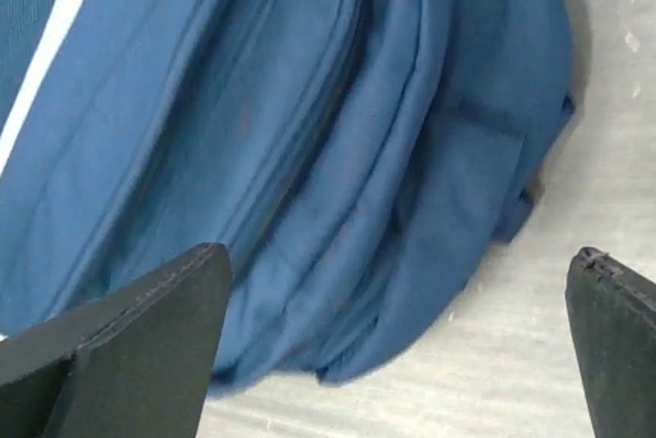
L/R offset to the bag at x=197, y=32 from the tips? left by 6 cm
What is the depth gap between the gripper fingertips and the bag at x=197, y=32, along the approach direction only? roughly 8 cm
